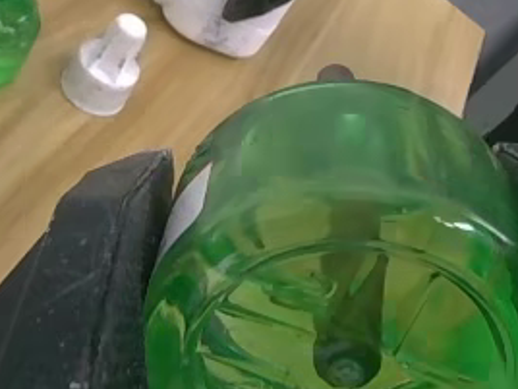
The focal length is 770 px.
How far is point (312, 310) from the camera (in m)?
0.078
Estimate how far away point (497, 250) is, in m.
0.074
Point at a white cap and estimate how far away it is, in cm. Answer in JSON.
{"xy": [103, 70], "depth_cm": 29.5}
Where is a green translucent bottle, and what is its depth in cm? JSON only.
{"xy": [356, 335], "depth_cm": 7.8}
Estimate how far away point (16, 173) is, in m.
0.269
